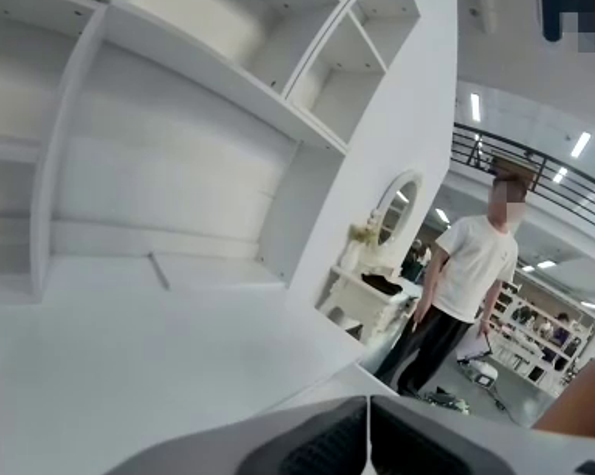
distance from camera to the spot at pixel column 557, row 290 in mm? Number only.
3443
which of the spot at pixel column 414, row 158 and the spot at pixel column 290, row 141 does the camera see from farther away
spot at pixel column 414, row 158
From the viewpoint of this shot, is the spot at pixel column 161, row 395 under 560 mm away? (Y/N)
Y
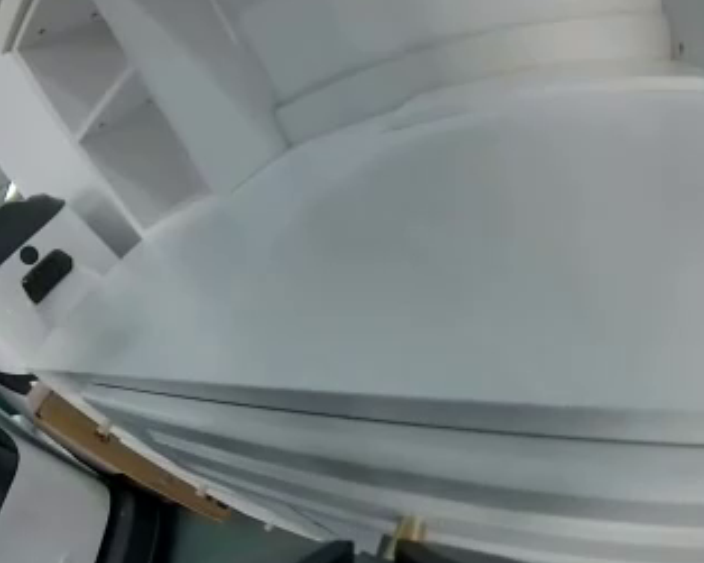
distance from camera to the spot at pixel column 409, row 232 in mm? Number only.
183
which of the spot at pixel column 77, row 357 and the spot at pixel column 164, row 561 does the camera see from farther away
spot at pixel column 164, row 561
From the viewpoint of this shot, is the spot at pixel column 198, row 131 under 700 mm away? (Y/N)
Y
